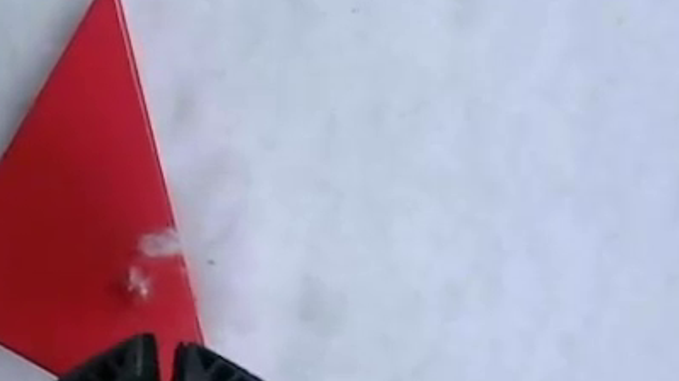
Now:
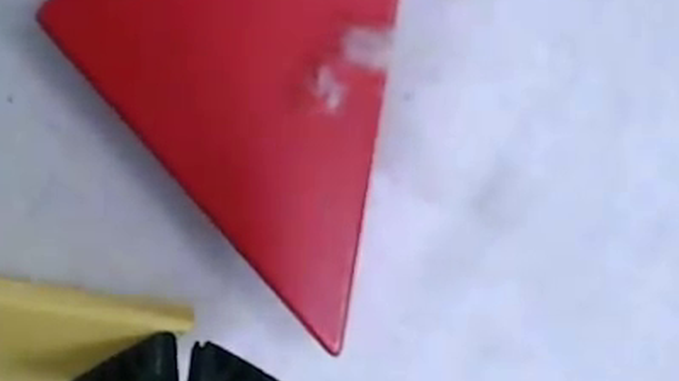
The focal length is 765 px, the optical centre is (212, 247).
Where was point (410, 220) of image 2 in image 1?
[254, 347]
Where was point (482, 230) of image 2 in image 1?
[312, 338]
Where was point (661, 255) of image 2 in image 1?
[460, 313]
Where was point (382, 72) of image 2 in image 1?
[178, 257]
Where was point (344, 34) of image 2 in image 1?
[138, 242]
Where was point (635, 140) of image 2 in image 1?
[399, 236]
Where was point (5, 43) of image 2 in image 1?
out of view
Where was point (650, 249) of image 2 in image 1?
[449, 311]
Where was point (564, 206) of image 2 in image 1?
[366, 301]
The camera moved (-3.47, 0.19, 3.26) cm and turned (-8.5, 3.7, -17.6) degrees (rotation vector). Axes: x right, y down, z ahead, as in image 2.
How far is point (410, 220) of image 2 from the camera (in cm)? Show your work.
In image 1: (254, 347)
Lens distortion: small
With the camera's turn undone = (254, 347) rotated by (8.5, -3.7, 17.6) degrees = (190, 235)
Shift in x = 190 − 410 = -220 px
Pixels from centre = 190 − 212 = -22 px
Depth = (focal length × move right − pixels from centre × move ahead) / shift = (765 × (-3.47) − (-22) × 3.26) / (-220) = (-2654.55 − (-71.72)) / (-220) = -2582.83 / (-220) = 11.7 cm
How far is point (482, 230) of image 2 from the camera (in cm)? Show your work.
In image 1: (312, 338)
Lens distortion: small
With the camera's turn undone = (312, 338) rotated by (8.5, -3.7, 17.6) degrees = (248, 244)
Shift in x = 248 − 482 = -234 px
Pixels from centre = 248 − 212 = 36 px
Depth = (focal length × move right − pixels from centre × move ahead) / shift = (765 × (-3.47) − 36 × 3.26) / (-234) = (-2654.55 − 117.36) / (-234) = -2771.91 / (-234) = 11.8 cm
